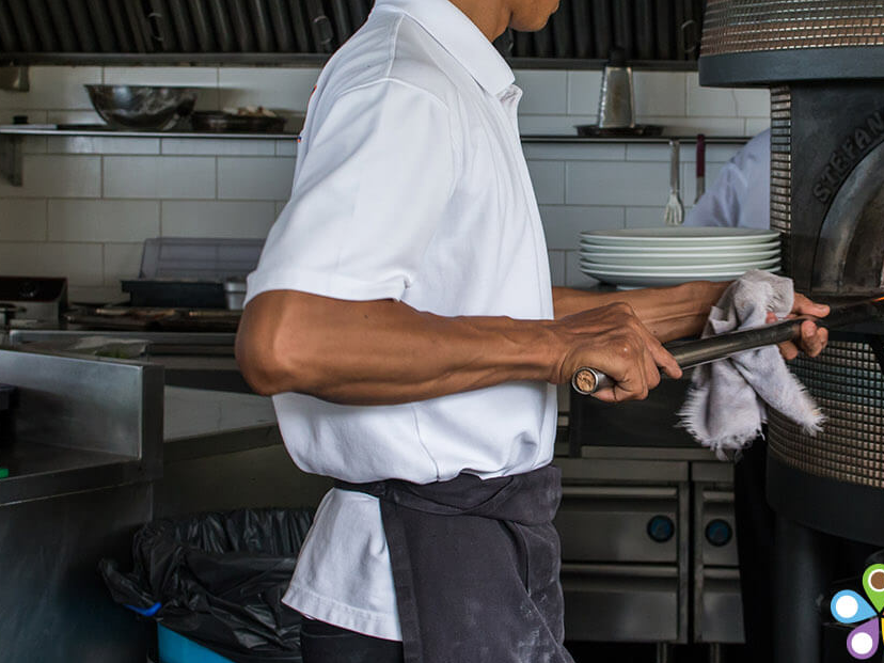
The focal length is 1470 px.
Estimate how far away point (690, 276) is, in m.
2.42
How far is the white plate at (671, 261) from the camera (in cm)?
242.8
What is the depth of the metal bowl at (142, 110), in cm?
466.8
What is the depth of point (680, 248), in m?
2.43
